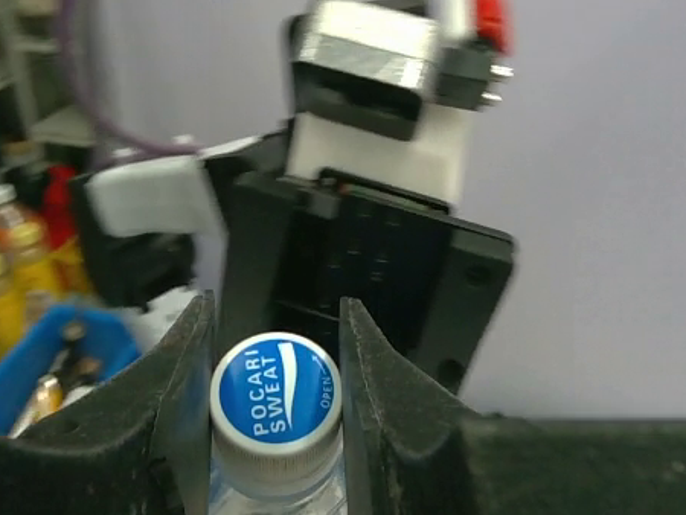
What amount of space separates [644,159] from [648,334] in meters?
0.238

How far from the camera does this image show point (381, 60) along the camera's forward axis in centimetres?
16.7

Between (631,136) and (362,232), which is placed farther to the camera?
(631,136)

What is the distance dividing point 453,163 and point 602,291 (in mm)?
600

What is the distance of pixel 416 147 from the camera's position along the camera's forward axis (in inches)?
7.95

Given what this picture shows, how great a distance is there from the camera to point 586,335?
774mm

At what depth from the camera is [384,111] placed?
0.605ft

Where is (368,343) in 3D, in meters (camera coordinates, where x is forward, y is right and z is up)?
(0.110, 0.004, -0.016)

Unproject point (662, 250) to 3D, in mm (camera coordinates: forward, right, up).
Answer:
(687, 359, 8)

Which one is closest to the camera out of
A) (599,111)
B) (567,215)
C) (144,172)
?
(144,172)

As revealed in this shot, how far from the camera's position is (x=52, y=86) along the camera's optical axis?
2.358 m

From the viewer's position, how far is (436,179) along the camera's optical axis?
20.6 cm

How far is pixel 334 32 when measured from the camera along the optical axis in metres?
0.168

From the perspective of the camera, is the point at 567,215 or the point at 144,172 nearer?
the point at 144,172

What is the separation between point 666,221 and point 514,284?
0.181 meters

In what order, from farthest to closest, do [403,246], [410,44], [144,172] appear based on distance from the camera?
[144,172], [403,246], [410,44]

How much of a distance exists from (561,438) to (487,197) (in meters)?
0.683

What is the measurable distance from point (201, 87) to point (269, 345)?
61.9 centimetres

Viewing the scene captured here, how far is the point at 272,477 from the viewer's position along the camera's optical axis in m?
0.125

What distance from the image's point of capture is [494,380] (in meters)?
0.845

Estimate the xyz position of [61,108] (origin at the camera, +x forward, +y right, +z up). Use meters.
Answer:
(2.438, -1.192, 0.630)

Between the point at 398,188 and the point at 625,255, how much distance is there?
0.578m

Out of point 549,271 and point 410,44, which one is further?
point 549,271
